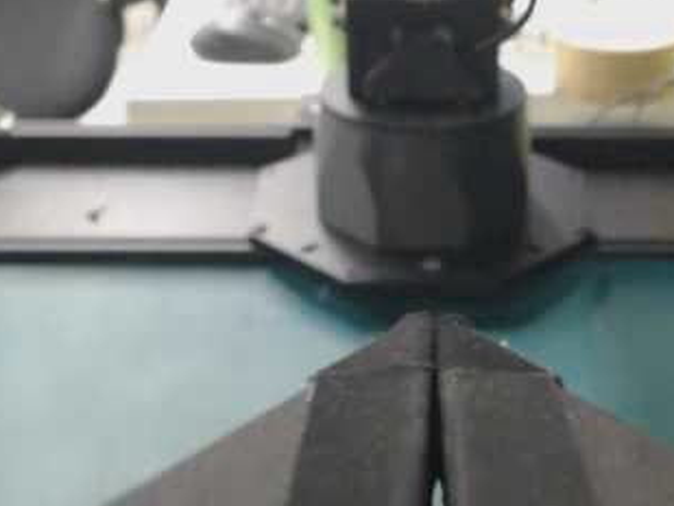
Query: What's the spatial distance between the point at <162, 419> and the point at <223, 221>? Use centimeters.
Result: about 18.1cm
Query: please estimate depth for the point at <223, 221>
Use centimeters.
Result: about 75.0cm
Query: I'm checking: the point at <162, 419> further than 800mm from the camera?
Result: no
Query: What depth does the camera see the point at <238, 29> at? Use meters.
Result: about 1.068m
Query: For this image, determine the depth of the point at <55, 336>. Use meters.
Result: about 0.655m
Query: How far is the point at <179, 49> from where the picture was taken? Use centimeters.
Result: about 108.6cm
